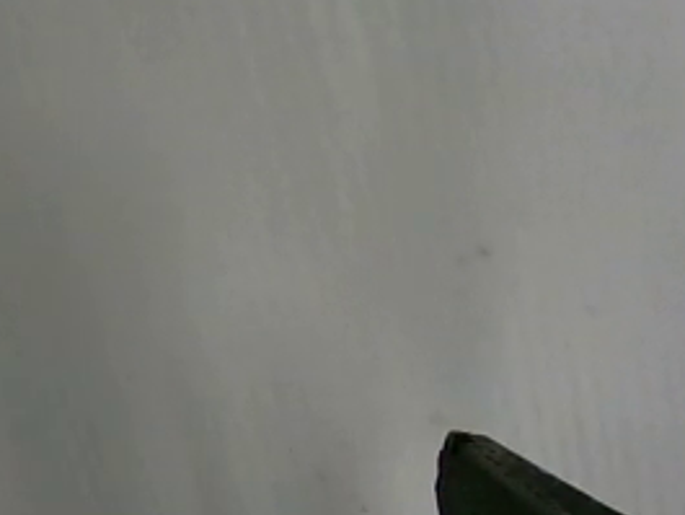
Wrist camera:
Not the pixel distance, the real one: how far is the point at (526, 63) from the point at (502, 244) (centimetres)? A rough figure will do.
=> 3 cm
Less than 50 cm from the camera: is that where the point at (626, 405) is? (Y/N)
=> Y
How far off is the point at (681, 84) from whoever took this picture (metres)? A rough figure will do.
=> 0.20 m
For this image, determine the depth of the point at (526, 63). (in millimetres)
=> 202 mm
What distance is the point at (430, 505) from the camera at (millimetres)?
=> 215 mm
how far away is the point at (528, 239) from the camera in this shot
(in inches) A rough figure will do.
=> 8 in
